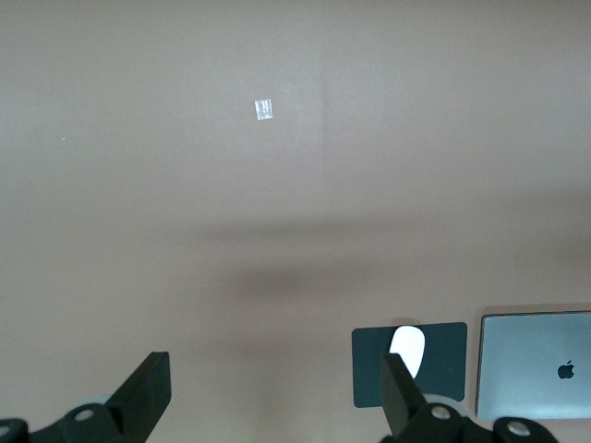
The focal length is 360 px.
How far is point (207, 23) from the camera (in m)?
0.53
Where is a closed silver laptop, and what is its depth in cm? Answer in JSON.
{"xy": [536, 365], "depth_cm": 64.2}
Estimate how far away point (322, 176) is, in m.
0.58
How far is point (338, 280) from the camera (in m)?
0.62
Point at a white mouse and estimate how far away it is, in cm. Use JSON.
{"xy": [406, 348], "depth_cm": 63.0}
